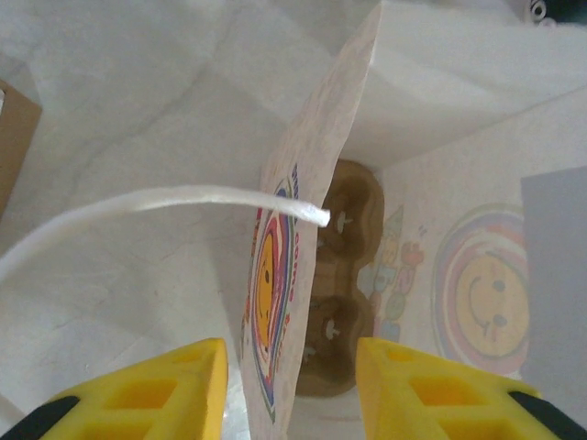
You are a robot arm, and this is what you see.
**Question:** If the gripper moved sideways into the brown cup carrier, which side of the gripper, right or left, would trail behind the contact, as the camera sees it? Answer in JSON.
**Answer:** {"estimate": "left"}

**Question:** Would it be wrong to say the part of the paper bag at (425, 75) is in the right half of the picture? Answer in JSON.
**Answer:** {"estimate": "no"}

